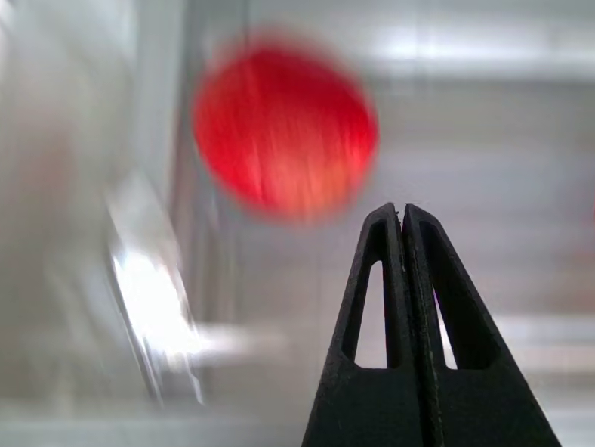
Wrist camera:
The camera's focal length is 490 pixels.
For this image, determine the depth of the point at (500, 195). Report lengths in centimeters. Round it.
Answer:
Approximately 25 centimeters.
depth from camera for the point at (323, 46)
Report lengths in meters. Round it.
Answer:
Approximately 0.27 meters.
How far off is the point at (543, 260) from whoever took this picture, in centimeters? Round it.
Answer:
Approximately 24 centimeters.
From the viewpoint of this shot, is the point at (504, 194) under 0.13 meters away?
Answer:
No.
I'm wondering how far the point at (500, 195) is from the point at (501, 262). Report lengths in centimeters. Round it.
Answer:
Approximately 4 centimeters.
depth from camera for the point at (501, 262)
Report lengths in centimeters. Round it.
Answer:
Approximately 24 centimeters.
